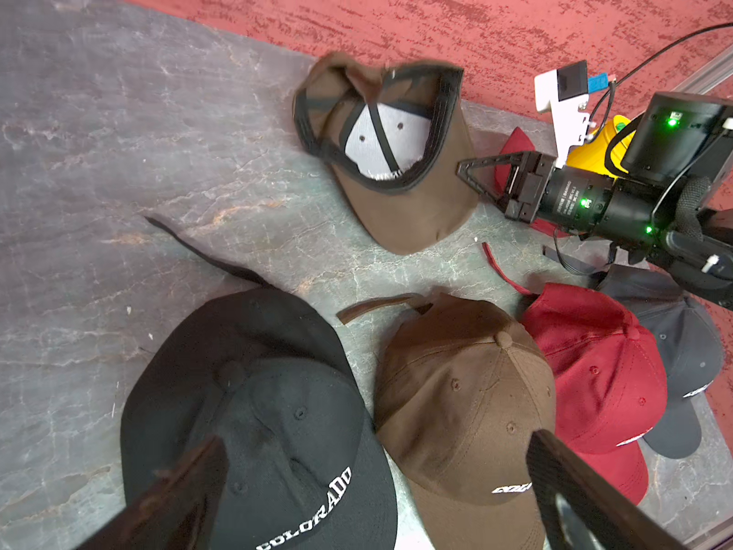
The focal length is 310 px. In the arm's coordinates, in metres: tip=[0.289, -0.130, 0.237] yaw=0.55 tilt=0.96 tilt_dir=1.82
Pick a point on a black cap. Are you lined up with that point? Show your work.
Black cap: pixel (251, 404)
Spot straight below the gripper: (298, 435)
Gap right in the image ≈ -0.034 m
Gap up in the image ≈ 0.017 m
Image right, in the arm's axes = (cos(yaw), sin(yaw)) = (cos(0.55), sin(0.55)) = (0.853, 0.523)
Image up, in the arm's axes = (-sin(yaw), cos(yaw)) = (-0.523, 0.853)
Move = gap right * image right + gap up * image up = -0.034 * (0.853, 0.523) + 0.017 * (-0.523, 0.853) = (-0.038, -0.003) m
New position = tip + move = (0.289, -0.130) + (-0.038, -0.003) = (0.251, -0.133) m
Length of the move = sqrt((-0.038)^2 + (-0.003)^2) = 0.038 m
Lined up (within 0.02 m)? 0.038 >= 0.02, so no
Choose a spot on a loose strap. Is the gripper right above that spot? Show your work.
Loose strap: pixel (189, 248)
Spot straight below the gripper: (298, 435)
Gap right in the image ≈ -0.110 m
Gap up in the image ≈ 0.155 m
Image right, in the arm's axes = (cos(yaw), sin(yaw)) = (cos(0.55), sin(0.55)) = (0.853, 0.523)
Image up, in the arm's axes = (-sin(yaw), cos(yaw)) = (-0.523, 0.853)
Move = gap right * image right + gap up * image up = -0.110 * (0.853, 0.523) + 0.155 * (-0.523, 0.853) = (-0.175, 0.075) m
New position = tip + move = (0.289, -0.130) + (-0.175, 0.075) = (0.114, -0.055) m
Length of the move = sqrt((-0.175)^2 + 0.075^2) = 0.190 m
Lined up (within 0.02 m)? 0.190 >= 0.02, so no
